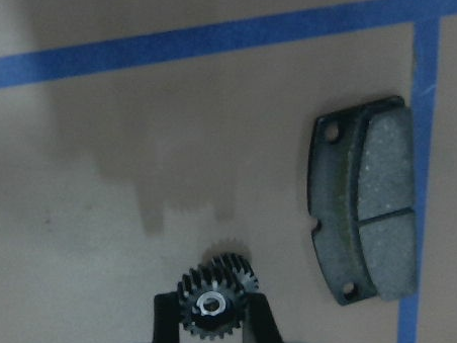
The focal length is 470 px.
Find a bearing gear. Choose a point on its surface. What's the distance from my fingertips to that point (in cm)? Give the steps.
Where the fingertips would meet: pixel (209, 322), depth: about 16.0 cm
Bearing gear: pixel (212, 296), depth: about 15.6 cm
Forward = object depth - fingertip depth = 15.6 - 16.0 = -0.4 cm
Right of the fingertips: about 0.1 cm
Down from the fingertips: about -1.0 cm
Distance = sqrt(forward^2 + right^2 + down^2) = sqrt((-0.4)^2 + 0.1^2 + (-1.0)^2) = 1.1 cm
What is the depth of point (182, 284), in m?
0.163
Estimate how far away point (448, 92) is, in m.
0.183
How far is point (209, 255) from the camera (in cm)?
19.0
